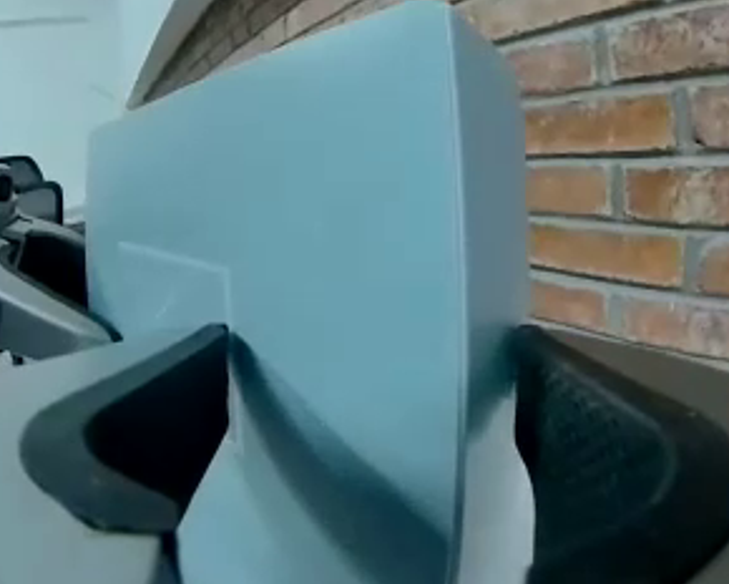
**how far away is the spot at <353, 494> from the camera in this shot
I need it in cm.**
Approx. 9.2 centimetres.

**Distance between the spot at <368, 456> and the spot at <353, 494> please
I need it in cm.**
Approx. 1.4 centimetres.

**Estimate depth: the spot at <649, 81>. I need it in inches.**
Approx. 9.0 inches.

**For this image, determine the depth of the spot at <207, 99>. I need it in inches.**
Approx. 3.5 inches.

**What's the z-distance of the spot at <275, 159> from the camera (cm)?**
Approx. 8.0 centimetres.

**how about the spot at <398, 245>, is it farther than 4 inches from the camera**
No.

